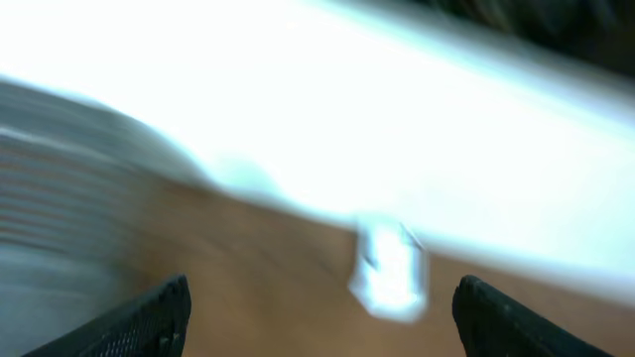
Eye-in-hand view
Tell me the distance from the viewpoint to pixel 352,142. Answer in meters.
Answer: I'd estimate 0.513m.
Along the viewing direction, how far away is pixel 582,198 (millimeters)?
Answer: Pixel 582,198 sits about 536mm away.
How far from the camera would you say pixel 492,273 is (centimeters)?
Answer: Estimated at 67.7cm.
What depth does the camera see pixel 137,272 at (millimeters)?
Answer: Its depth is about 475mm.
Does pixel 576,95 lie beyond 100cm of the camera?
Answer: no
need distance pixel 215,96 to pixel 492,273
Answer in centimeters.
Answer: I'd say 64.4cm.
